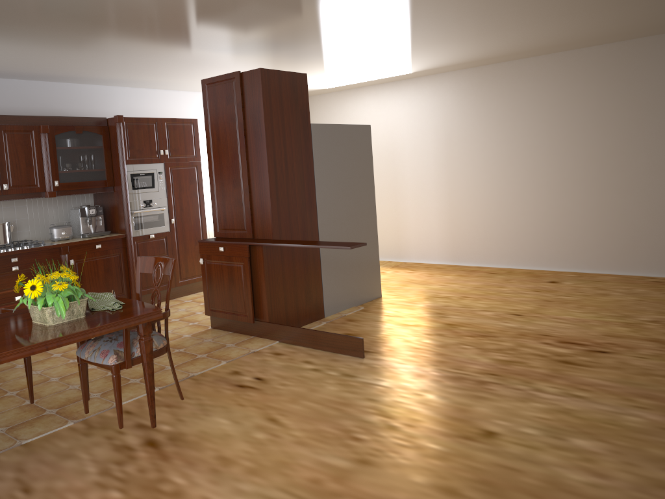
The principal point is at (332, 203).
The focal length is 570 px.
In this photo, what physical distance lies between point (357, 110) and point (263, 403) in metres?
5.45

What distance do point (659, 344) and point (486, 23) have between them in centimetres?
274

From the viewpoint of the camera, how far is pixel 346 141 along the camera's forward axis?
5475 millimetres

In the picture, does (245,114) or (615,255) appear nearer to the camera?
(245,114)

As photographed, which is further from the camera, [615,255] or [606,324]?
[615,255]

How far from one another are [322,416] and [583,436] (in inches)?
52.0

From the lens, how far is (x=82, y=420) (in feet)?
10.9

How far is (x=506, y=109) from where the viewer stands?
6.80 meters

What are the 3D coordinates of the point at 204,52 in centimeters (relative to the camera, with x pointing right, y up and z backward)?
(-113, 134, -510)

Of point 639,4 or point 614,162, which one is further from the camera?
point 614,162

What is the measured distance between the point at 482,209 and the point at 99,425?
514cm

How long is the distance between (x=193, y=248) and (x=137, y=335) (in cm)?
384

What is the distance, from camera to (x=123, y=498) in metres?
2.48

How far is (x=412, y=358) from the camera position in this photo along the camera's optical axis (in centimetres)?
399

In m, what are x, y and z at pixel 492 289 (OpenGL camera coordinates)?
(1.64, -0.88, -5.88)

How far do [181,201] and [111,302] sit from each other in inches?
150

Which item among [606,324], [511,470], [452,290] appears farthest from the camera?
[452,290]

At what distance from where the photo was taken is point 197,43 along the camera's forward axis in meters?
4.73

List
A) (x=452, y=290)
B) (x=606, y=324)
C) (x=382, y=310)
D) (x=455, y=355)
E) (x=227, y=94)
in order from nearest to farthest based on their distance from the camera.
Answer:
(x=455, y=355)
(x=606, y=324)
(x=227, y=94)
(x=382, y=310)
(x=452, y=290)

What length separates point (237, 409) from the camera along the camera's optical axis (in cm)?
334

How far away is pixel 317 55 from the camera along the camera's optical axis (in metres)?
5.58

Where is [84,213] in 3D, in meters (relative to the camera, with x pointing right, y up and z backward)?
(-2.53, -0.10, -5.87)

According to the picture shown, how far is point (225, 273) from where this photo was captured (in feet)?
15.8
